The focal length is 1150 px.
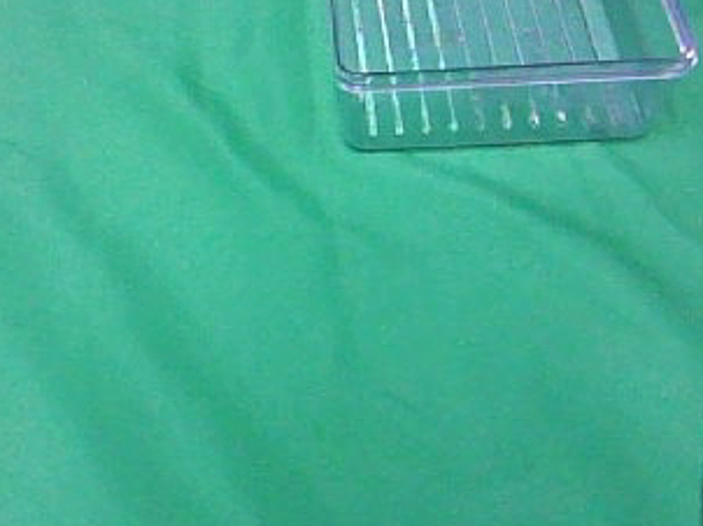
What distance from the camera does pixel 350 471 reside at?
38.1 cm

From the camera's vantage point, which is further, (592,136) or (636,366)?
(592,136)

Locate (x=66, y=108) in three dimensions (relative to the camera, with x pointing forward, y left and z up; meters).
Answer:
(0.463, 0.118, 0.063)

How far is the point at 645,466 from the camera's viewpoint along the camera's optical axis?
388mm

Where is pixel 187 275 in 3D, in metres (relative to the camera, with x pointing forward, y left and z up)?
(0.420, 0.060, -0.005)

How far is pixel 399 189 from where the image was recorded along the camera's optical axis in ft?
1.467

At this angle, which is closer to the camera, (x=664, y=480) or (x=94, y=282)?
(x=664, y=480)

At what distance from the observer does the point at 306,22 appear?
497 mm

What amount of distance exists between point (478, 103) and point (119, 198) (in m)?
0.143

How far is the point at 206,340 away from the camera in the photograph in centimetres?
40.5

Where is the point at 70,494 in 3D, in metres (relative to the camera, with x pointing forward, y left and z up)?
(0.372, 0.090, -0.074)

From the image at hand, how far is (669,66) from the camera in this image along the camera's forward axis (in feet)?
1.423

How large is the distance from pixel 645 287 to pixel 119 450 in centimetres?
19.5

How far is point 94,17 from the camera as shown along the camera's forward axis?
494 millimetres

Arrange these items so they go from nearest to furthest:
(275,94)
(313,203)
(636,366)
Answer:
(636,366)
(313,203)
(275,94)

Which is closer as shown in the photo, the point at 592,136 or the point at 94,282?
the point at 94,282

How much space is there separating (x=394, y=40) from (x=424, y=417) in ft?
0.583

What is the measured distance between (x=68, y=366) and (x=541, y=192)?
19.0 centimetres

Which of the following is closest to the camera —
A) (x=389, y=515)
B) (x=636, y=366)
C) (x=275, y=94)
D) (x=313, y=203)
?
(x=389, y=515)

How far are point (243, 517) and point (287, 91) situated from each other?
0.598 ft

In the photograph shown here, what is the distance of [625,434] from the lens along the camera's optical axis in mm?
395

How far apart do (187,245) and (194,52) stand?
0.333ft

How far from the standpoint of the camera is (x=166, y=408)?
39.0cm
